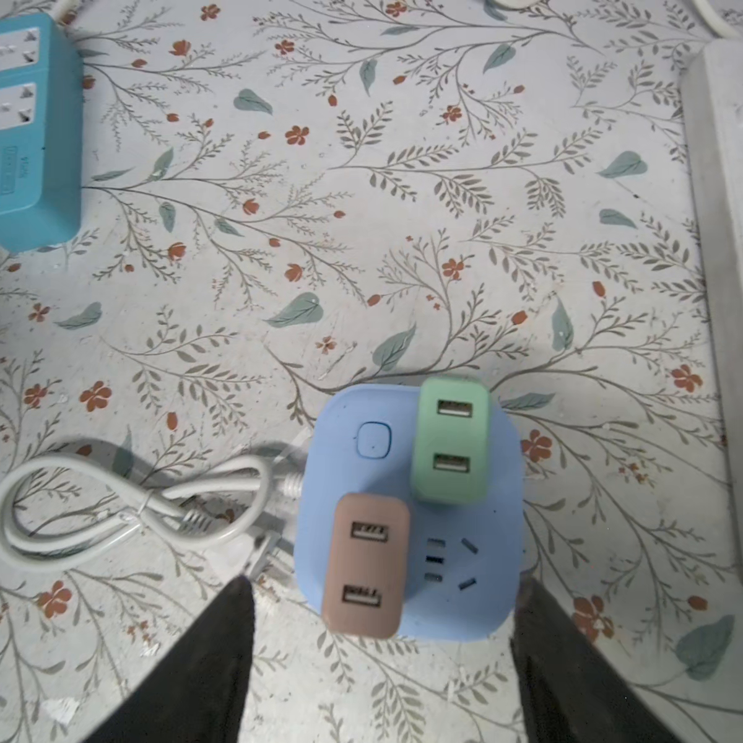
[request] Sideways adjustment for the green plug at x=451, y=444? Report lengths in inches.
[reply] Right by 1.0 inches.
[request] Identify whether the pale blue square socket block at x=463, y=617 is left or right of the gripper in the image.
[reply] Right.
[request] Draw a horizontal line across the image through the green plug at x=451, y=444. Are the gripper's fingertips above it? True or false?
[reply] False.
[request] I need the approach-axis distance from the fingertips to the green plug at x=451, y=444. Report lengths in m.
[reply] ~0.056 metres.
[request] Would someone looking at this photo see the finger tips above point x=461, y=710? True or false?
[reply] True.
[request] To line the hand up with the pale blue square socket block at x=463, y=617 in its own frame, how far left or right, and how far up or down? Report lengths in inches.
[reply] Right by 1.3 inches, then down by 2.9 inches.
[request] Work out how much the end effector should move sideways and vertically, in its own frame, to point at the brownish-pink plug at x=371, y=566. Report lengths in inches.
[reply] Left by 0.1 inches, then down by 1.1 inches.
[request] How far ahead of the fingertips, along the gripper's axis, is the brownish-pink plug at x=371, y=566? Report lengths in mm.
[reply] ~31 millimetres.
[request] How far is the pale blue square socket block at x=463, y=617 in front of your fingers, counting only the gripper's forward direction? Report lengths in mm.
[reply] ~44 millimetres.
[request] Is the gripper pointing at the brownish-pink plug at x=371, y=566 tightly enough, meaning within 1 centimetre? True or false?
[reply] False.
